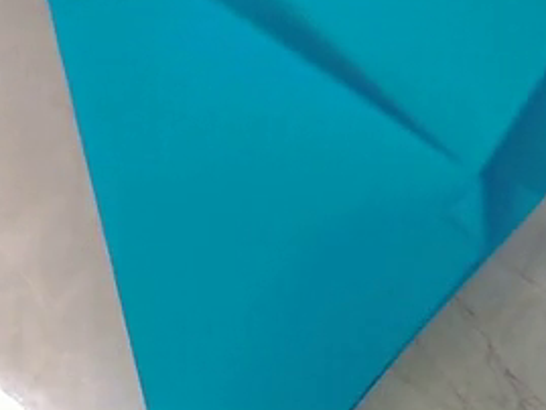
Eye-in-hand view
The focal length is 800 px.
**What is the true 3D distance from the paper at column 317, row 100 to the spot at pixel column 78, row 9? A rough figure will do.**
4 centimeters

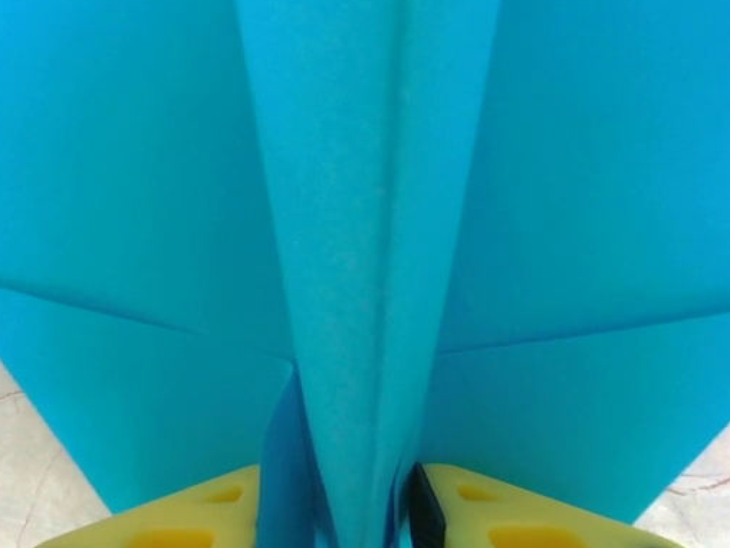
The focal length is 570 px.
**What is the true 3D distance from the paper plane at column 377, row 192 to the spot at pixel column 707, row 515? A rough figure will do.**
8 centimeters

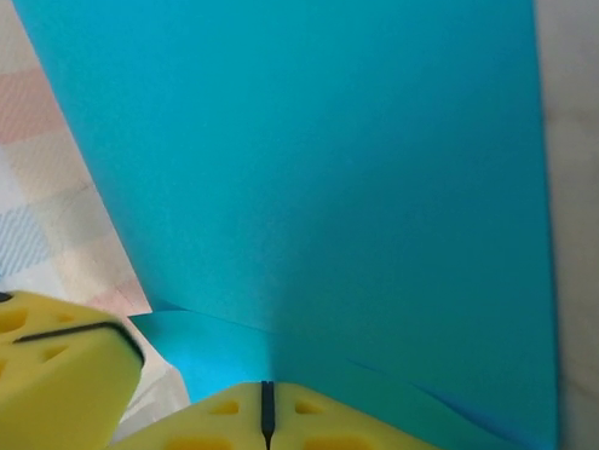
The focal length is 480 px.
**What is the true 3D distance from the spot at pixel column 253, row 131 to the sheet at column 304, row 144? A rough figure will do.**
1 centimeter

